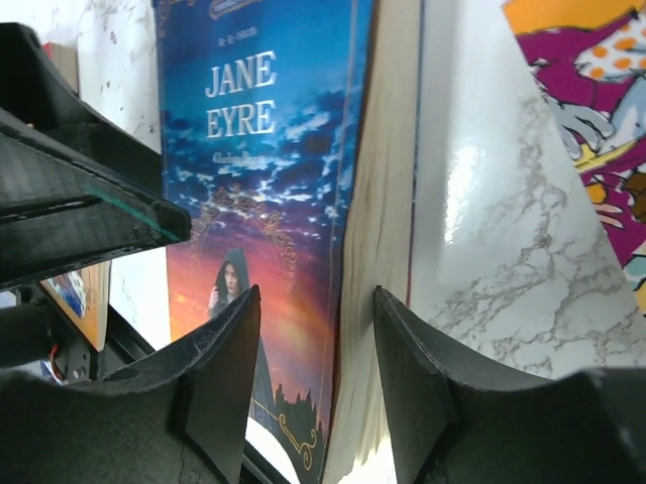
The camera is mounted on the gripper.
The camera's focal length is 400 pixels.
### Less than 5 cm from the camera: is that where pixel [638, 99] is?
No.

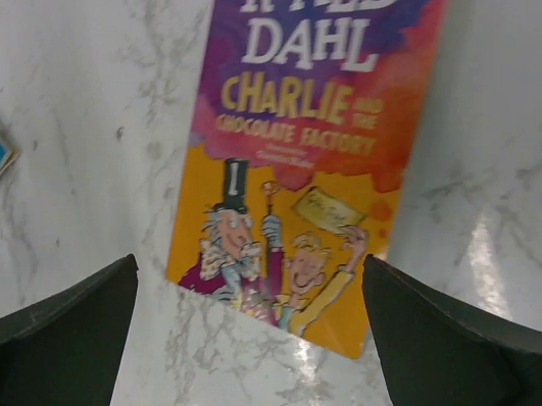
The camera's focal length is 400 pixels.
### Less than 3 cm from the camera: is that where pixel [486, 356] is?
No.

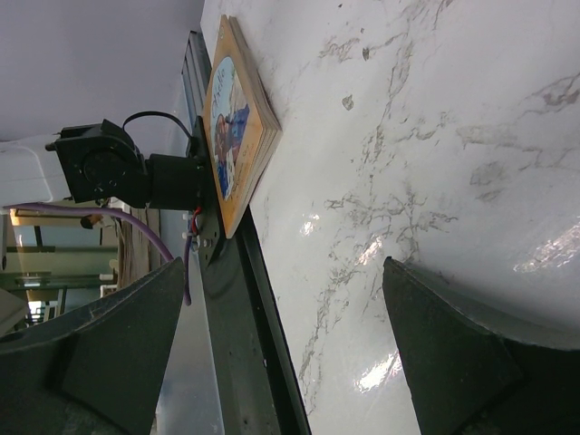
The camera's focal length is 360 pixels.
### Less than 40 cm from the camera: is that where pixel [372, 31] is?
Yes.

